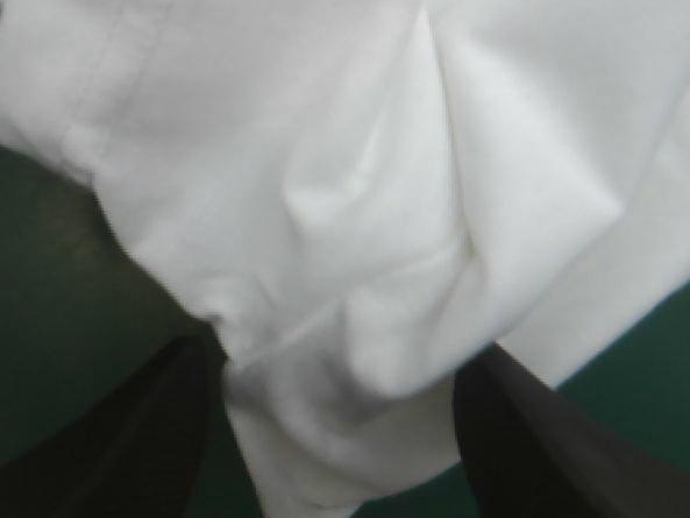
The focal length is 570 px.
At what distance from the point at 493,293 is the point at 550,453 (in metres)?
0.034

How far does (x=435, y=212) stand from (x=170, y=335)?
0.068m

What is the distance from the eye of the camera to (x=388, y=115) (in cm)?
11.0

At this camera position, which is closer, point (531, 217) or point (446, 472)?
point (531, 217)

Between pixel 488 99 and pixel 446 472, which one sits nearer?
pixel 488 99

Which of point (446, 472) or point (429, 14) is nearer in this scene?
point (429, 14)

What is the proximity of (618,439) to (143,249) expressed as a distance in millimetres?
86

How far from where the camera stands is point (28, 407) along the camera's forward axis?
0.139 m

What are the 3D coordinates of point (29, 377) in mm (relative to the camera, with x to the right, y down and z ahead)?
(-74, 28, 136)

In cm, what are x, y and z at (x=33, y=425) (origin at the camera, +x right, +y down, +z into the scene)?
(-7.5, 4.0, 14.1)

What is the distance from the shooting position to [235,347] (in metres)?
0.123

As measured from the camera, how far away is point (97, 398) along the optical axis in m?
0.140

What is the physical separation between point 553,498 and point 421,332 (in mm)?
41

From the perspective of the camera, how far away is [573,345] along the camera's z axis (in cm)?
13.9

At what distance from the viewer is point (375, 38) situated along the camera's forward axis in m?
0.104

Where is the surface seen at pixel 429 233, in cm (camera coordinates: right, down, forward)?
(1.7, -0.5, 11.2)

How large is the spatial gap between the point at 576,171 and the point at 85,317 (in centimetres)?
10.9

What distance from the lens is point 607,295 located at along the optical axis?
0.136 metres

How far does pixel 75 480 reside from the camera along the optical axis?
0.070 meters

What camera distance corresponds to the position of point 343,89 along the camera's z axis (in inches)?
4.17

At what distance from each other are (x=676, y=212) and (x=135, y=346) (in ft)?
0.413
